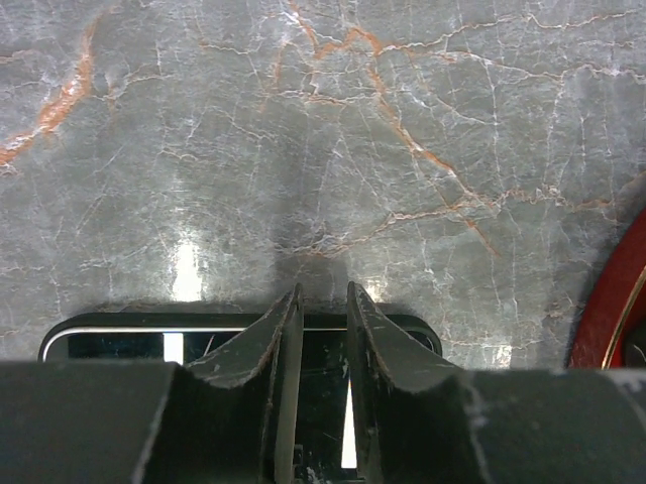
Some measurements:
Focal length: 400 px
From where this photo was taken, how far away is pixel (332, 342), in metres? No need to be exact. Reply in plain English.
Along the camera's viewing axis, pixel (332, 342) is 0.15 m out.

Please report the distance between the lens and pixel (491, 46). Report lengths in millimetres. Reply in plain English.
The distance between the lens and pixel (491, 46) is 154 mm.

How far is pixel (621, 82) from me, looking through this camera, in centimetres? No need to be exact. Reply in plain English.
Along the camera's viewing axis, pixel (621, 82) is 16 cm out.

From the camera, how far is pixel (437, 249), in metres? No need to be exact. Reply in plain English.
Looking through the camera, pixel (437, 249) is about 0.16 m away.

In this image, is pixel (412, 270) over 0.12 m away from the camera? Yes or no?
yes

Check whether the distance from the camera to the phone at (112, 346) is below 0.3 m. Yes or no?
yes

